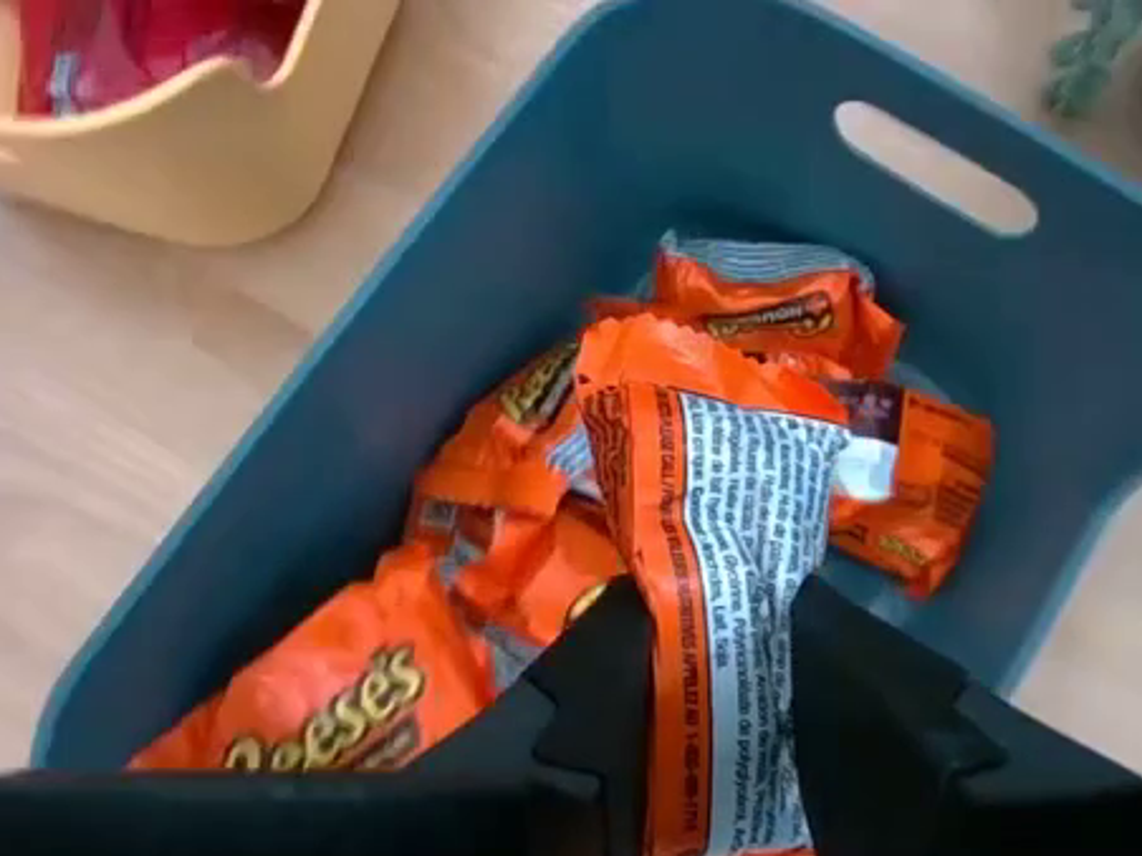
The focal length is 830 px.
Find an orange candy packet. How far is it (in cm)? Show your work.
Location: (718, 433)
Edges: (701, 333), (775, 850)
Size in the image = √((775 − 701)² + (850 − 333)²) = 522 px
Actual size ≈ 6.6 cm
Depth = focal length × actual size ÷ size in the image = 830 × 6.6 ÷ 522 = 10.5 cm
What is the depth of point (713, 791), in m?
0.087
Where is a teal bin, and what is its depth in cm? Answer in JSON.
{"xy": [1082, 324], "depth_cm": 16.9}
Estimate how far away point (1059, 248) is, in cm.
16.4
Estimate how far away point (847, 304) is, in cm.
19.9
